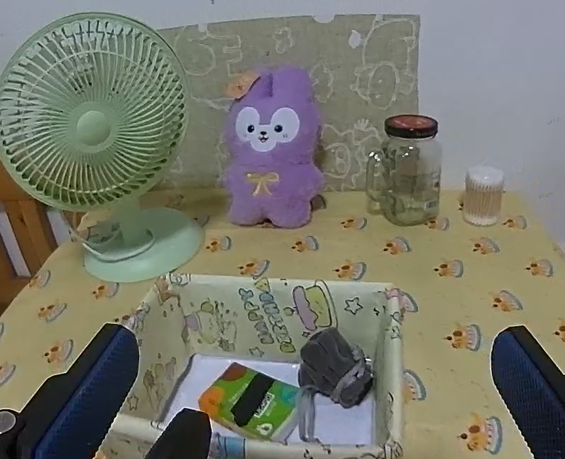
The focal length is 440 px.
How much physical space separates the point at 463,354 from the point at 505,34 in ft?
1.55

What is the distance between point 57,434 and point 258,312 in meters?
0.28

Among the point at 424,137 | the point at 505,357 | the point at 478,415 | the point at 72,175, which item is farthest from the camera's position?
the point at 424,137

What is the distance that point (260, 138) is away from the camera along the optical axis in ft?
1.90

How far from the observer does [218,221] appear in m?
0.65

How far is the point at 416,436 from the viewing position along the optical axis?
0.994 ft

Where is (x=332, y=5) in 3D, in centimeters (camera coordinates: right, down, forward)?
(6.8, -31.8, 56.2)

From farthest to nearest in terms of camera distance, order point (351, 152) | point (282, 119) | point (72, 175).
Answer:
point (351, 152) > point (282, 119) > point (72, 175)

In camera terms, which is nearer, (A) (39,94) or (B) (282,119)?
(A) (39,94)

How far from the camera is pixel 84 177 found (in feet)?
1.38

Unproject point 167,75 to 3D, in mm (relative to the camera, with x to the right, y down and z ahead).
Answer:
(-121, -157, 423)

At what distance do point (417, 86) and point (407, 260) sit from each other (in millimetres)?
271

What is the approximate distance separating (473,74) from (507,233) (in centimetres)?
24.4

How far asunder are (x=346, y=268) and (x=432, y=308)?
0.12 m

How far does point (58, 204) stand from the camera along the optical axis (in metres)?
0.44

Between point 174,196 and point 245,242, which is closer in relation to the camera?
point 245,242

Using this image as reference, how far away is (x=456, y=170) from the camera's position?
660 mm

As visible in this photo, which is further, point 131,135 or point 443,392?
point 131,135

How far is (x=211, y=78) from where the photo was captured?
0.64 meters

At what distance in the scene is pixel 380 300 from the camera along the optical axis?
1.073ft

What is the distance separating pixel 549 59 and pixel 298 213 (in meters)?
0.46

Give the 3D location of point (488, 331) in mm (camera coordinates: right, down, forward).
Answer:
(201, 103, 390)

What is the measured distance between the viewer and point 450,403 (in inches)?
12.80
